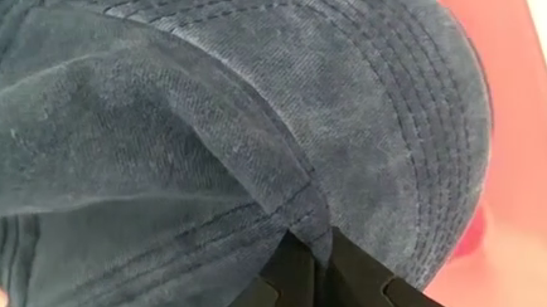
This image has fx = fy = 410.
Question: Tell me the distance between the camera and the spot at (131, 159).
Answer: 10.4 centimetres

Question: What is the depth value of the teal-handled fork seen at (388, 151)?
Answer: Not in this picture

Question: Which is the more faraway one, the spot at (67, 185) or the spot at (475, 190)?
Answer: The spot at (475, 190)

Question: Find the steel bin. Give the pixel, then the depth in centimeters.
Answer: Not found

